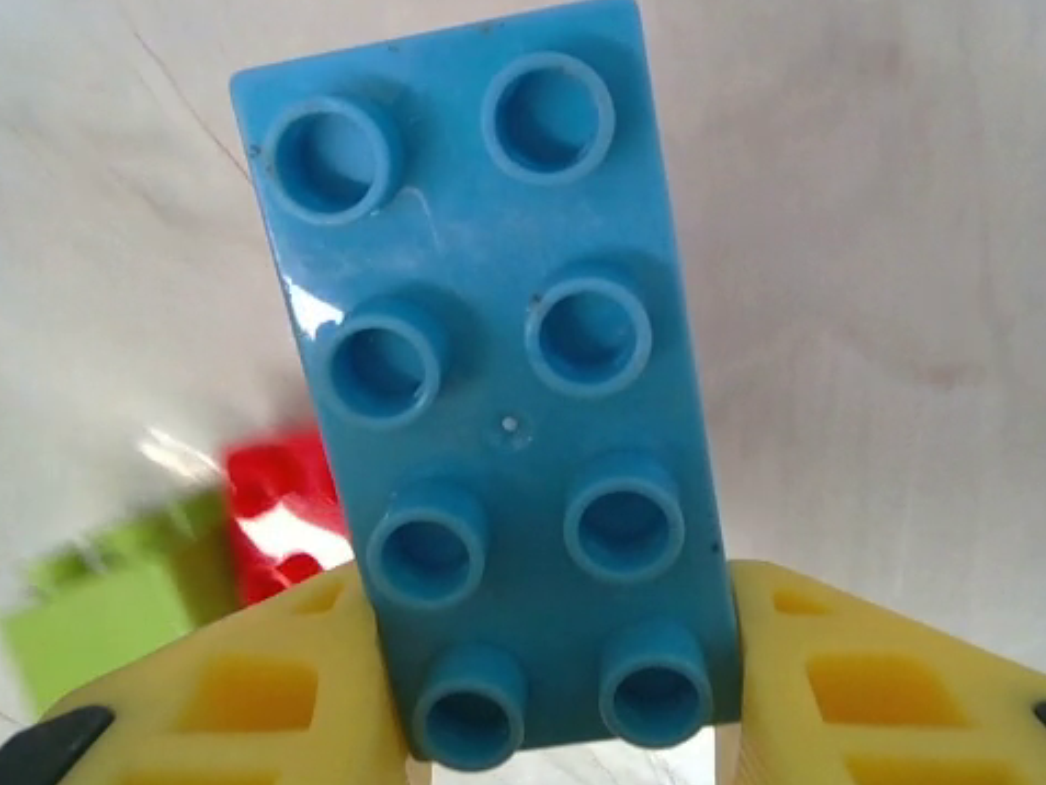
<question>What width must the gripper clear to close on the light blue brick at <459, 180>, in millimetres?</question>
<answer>Around 30 mm, I'd say.</answer>
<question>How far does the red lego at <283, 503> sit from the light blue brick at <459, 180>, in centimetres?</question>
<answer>About 9.4 cm, straight-line.</answer>
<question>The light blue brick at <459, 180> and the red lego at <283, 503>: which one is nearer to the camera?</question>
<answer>The light blue brick sits closer.</answer>
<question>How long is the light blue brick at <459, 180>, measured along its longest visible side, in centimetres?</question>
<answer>I make the light blue brick at <459, 180> about 6.0 cm.</answer>
